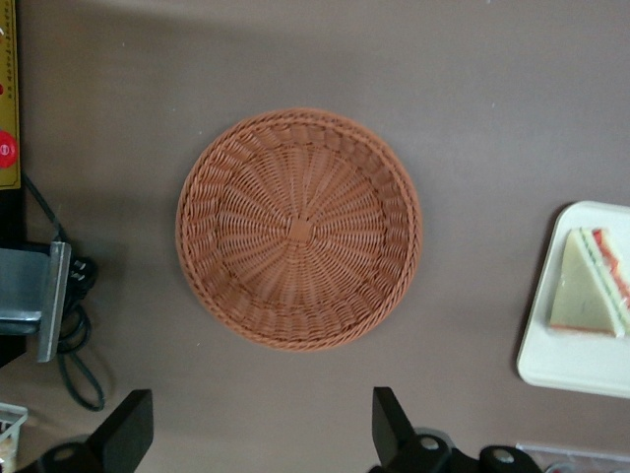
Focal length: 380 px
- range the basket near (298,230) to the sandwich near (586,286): 15.1 inches.
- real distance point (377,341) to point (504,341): 7.2 inches.
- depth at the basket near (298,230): 19.5 inches.
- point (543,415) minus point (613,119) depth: 3.1 inches.
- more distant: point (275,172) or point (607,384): Point (607,384).
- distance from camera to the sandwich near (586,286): 19.5 inches.
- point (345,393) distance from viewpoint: 21.8 inches.
